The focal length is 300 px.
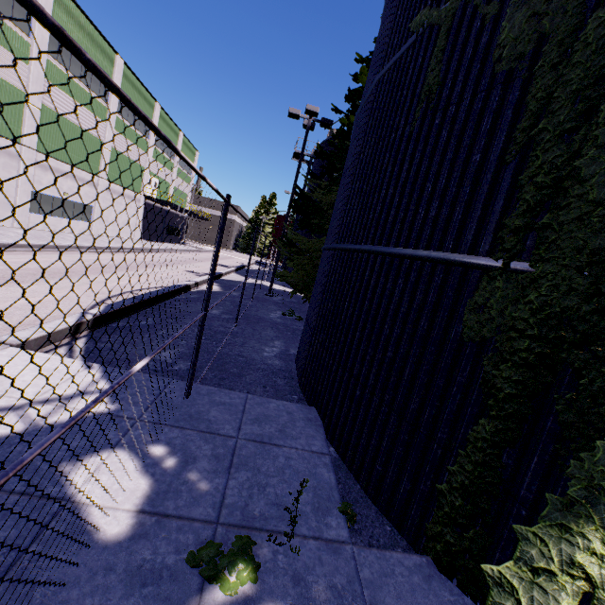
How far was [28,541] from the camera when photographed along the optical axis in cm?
218

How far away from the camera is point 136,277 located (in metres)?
13.9

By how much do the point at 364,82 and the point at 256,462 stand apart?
1614 cm

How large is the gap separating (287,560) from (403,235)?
11.7 ft

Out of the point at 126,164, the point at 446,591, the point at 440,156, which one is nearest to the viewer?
the point at 446,591

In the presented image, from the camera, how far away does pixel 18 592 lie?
1889 millimetres

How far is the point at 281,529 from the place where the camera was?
277 centimetres

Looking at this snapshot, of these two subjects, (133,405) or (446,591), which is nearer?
(446,591)

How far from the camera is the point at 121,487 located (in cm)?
262

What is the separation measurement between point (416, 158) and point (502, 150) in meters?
1.17

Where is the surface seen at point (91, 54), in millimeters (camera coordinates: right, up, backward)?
(-15638, 18367, -22391)

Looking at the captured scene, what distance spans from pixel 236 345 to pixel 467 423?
19.6 feet

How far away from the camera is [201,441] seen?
366cm

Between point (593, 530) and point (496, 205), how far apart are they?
2.50 metres

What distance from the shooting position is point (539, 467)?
233 centimetres

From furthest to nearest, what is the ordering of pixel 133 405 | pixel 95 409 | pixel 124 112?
pixel 124 112 > pixel 133 405 > pixel 95 409

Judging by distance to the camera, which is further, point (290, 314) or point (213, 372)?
point (290, 314)

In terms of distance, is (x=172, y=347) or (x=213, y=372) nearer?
(x=213, y=372)

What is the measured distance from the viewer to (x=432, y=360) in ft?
10.4

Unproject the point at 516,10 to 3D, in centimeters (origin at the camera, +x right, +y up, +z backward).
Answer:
(203, 276, -286)

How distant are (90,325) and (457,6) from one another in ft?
27.5

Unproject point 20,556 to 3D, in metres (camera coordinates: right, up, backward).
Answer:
(-1.93, -1.74, -2.07)

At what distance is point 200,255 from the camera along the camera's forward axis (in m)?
36.9
